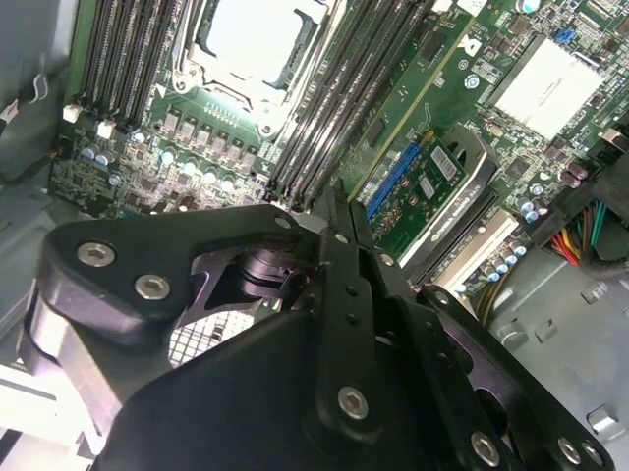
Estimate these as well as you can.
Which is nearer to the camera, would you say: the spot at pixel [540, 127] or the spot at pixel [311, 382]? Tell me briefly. the spot at pixel [311, 382]
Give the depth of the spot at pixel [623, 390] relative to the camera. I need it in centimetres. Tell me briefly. The camera is 19.5 cm from the spot at pixel [623, 390].
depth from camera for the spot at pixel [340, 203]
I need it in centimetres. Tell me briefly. The spot at pixel [340, 203] sits about 15.7 cm away.
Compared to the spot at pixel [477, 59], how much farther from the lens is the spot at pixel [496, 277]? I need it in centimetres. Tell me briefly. Around 7.1 cm, I think.
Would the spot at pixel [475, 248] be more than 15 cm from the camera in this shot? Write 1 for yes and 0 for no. 1
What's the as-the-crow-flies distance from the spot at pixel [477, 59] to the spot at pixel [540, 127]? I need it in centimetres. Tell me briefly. About 5.5 cm apart.
